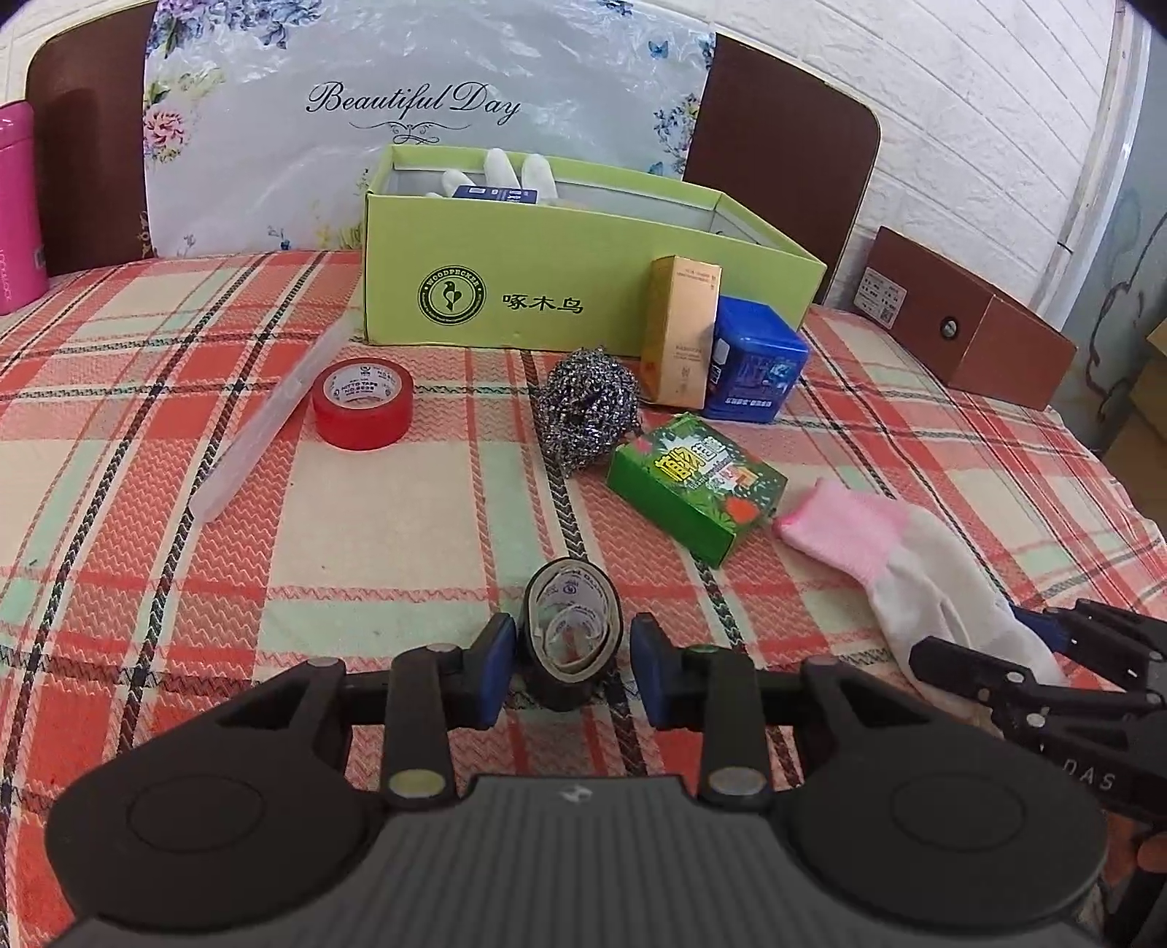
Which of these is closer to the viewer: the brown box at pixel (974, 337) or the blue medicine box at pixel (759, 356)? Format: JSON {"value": "blue medicine box"}
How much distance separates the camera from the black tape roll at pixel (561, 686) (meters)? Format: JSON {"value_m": 0.143}
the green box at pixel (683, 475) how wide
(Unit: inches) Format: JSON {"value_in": 2.4}
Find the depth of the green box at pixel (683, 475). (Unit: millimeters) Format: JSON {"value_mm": 221}
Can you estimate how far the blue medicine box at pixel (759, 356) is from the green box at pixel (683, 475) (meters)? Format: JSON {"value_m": 0.100}
